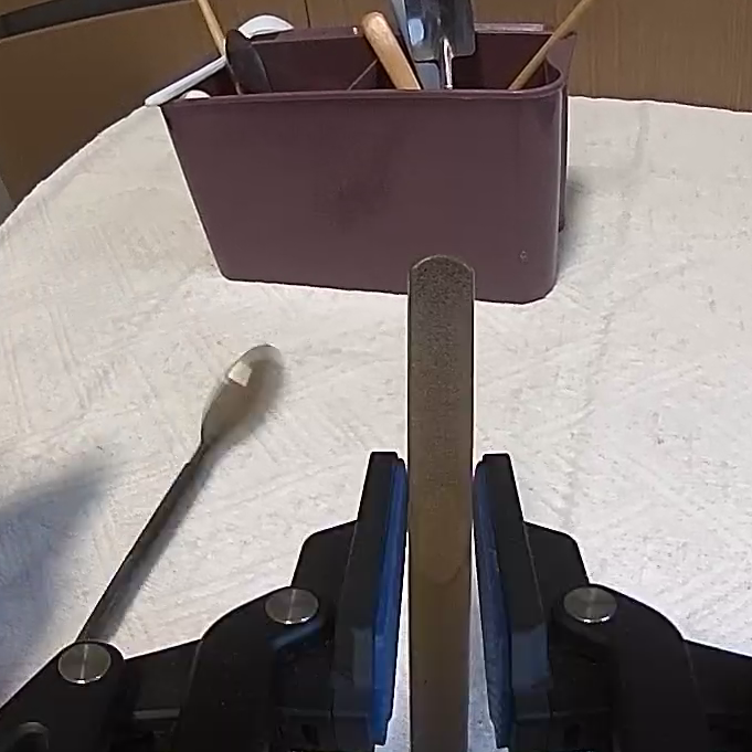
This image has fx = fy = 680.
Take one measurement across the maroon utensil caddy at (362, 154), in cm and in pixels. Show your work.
Actual size ~ 12.2 cm
Edge pixels: (355, 289), (369, 50)
Size in pixels = sqrt((369 - 355)**2 + (289 - 50)**2) = 239 px
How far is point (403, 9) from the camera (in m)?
0.308
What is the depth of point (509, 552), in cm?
8.8
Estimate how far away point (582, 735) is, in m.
0.063
